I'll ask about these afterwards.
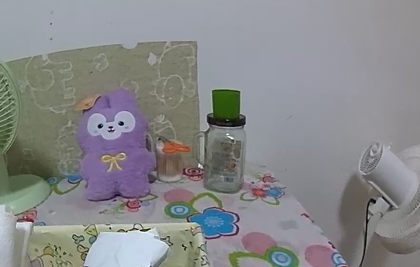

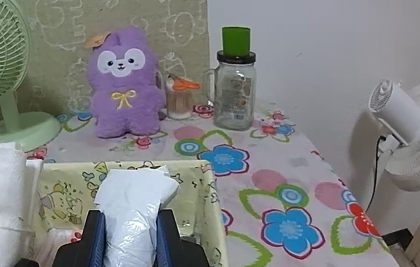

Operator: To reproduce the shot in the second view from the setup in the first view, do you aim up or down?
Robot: down
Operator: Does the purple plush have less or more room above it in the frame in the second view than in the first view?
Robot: less
